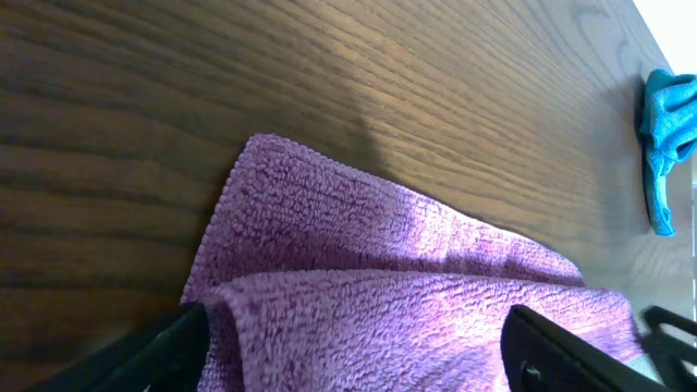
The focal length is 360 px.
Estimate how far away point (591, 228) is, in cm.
32.2
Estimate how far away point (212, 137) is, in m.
0.104
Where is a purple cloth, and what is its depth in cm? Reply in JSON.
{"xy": [359, 284], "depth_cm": 11.5}
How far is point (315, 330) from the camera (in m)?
0.101
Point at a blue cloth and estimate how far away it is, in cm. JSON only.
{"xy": [669, 121], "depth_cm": 40.6}
